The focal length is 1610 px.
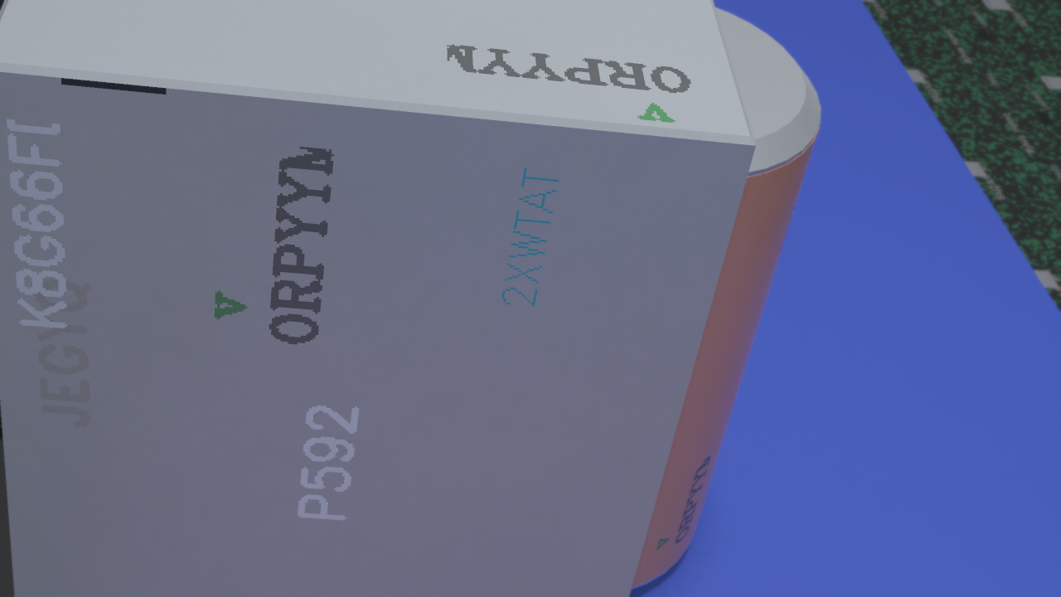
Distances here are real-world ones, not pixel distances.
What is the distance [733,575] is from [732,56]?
12.7 cm

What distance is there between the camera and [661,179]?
0.667 ft

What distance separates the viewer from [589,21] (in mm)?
218

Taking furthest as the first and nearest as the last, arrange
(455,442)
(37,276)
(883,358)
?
1. (883,358)
2. (455,442)
3. (37,276)

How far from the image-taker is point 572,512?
0.240 metres

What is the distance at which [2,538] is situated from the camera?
0.348m

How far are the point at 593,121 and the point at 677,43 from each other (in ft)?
0.084

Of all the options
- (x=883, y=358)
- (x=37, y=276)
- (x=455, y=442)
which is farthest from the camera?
(x=883, y=358)

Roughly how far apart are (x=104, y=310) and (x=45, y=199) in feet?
0.061

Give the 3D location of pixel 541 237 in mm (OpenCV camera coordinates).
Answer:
(1, -8, 208)

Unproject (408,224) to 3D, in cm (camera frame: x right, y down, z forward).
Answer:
(-1.6, -0.9, 20.5)

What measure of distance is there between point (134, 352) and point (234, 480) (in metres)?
0.027

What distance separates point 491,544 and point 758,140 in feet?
0.313

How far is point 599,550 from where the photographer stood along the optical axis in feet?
0.807

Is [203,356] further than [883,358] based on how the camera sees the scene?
No

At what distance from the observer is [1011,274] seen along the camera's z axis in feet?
1.608

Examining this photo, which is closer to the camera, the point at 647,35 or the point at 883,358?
the point at 647,35

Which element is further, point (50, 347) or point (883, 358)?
point (883, 358)

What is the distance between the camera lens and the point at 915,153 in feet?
1.764

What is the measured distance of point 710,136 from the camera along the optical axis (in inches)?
7.88

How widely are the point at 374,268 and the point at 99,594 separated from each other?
0.076 meters

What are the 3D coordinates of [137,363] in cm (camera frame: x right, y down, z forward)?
(-5.3, 0.9, 21.8)

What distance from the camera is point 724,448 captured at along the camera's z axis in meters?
0.409
